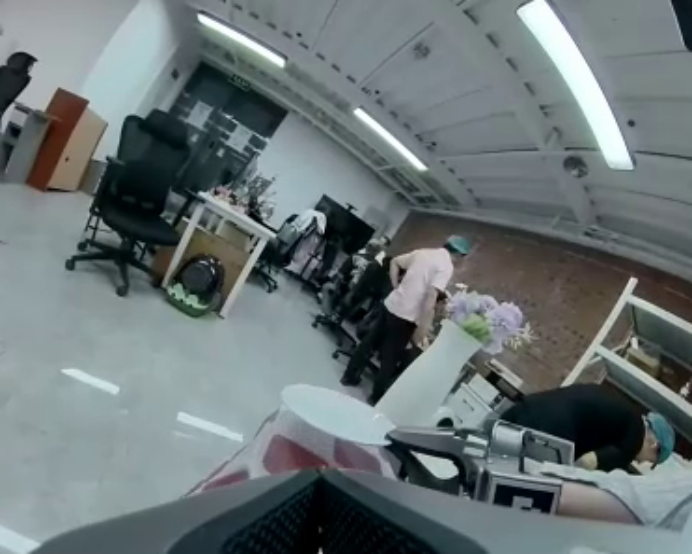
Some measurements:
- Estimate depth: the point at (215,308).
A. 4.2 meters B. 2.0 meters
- B.
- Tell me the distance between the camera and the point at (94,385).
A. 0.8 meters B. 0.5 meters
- A.
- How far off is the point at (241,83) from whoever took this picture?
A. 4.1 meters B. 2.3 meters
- A.
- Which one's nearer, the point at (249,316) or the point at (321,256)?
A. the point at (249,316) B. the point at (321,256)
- A.
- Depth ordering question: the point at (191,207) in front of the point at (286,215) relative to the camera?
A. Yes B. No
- A.
